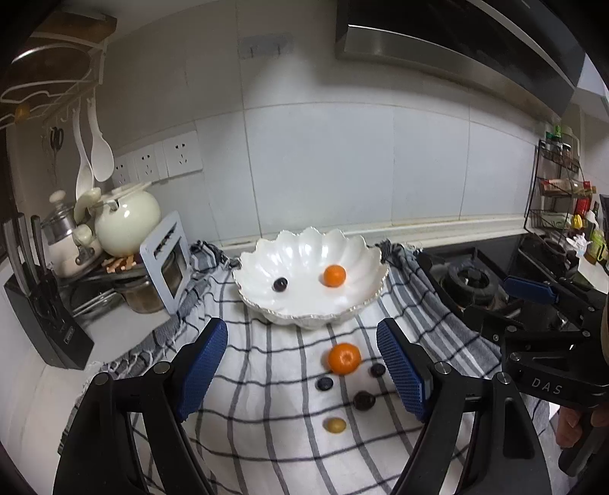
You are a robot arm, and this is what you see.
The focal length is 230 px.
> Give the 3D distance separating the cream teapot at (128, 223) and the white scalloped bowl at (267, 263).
Somewhere around 11.7 inches.
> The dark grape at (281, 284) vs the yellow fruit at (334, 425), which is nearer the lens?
The yellow fruit is closer to the camera.
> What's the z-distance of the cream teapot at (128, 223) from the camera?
Roughly 13.5 inches.
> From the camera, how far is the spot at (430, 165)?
Depth: 19.8 inches.
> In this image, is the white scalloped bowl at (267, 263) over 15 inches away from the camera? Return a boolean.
True
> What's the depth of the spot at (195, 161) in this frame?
I'd say 17.3 inches.
